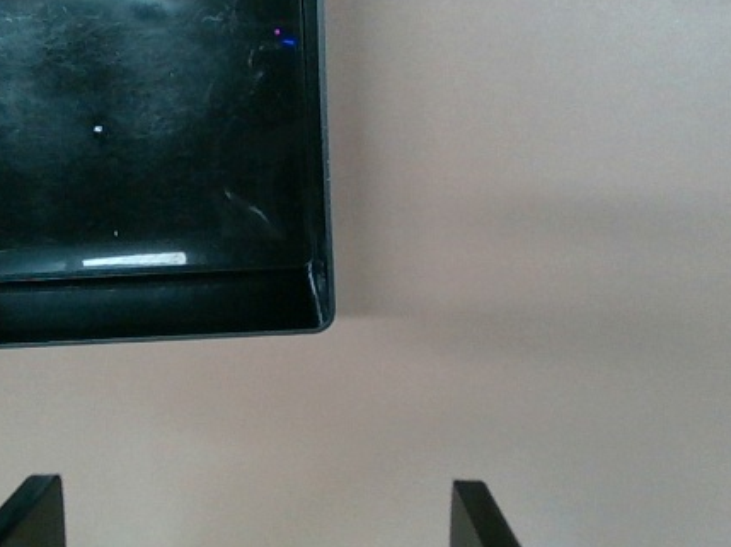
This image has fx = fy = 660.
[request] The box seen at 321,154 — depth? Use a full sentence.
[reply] The camera sees the box seen at 321,154 at a depth of 39.8 cm.
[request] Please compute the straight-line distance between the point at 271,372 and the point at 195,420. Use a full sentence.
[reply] The segment joining the point at 271,372 and the point at 195,420 has a length of 7.9 cm.
